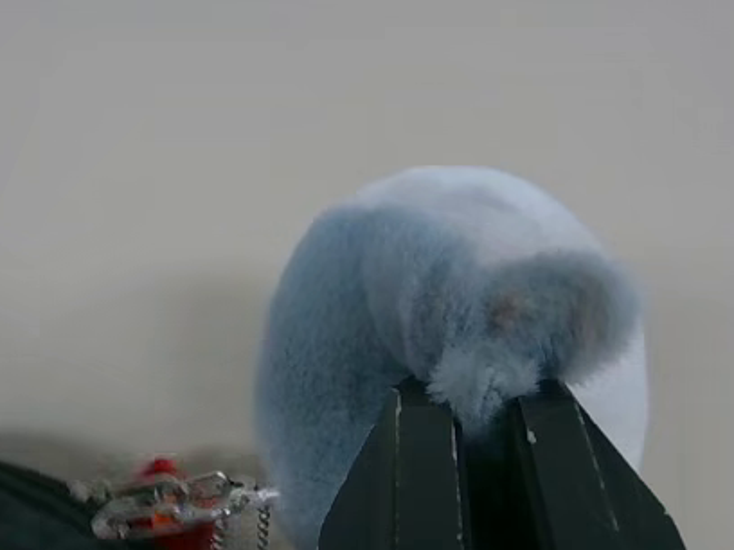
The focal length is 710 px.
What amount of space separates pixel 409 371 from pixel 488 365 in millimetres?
14

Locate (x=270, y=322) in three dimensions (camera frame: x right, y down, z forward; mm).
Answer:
(-15, 8, 111)

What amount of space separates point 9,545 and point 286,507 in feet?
0.27

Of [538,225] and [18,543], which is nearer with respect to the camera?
[538,225]

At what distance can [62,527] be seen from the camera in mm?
148

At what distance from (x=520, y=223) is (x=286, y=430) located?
45 millimetres

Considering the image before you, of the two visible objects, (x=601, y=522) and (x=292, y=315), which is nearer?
(x=601, y=522)

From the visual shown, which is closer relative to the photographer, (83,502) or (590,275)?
(590,275)

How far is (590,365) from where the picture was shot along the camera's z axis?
8.5cm

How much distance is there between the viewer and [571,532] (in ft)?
0.20

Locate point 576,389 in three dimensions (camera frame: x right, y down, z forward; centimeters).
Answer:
(2.6, 1.4, 8.6)

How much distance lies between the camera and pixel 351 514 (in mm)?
66

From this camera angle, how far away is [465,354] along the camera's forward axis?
80 mm

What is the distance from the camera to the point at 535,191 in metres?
0.12

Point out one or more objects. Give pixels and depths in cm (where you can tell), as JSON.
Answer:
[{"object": "grey-blue charm", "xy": [429, 320], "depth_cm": 8.5}, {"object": "short chain", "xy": [179, 507]}]

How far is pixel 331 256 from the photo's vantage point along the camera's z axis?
106 millimetres

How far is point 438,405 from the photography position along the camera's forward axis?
77mm

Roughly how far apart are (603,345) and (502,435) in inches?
0.70
